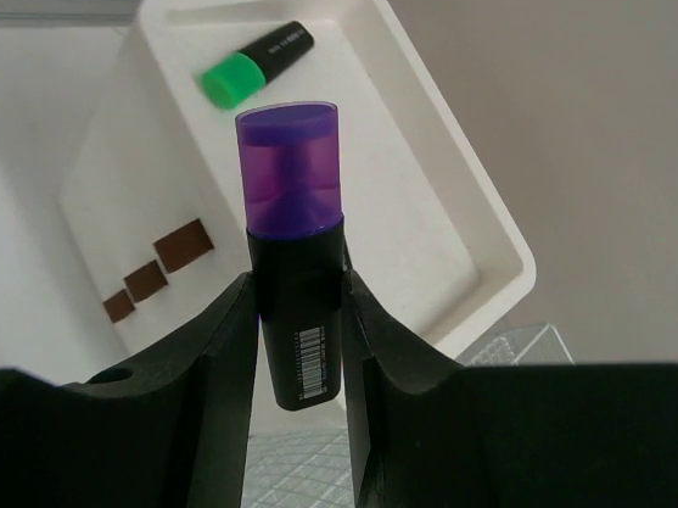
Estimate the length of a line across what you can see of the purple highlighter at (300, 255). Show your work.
Real span ~ 2.6 cm
Edge pixels: (252, 260), (343, 251)
Span in pixels = sqrt((343 - 252)**2 + (260 - 251)**2) = 91 px
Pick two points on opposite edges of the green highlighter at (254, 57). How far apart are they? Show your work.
Real span ~ 2.6 cm
Edge pixels: (246, 46), (269, 80)
Span in pixels = sqrt((269 - 246)**2 + (80 - 46)**2) = 41 px
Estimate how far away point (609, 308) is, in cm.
41.1
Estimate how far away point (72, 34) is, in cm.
52.2
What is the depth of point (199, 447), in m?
0.067
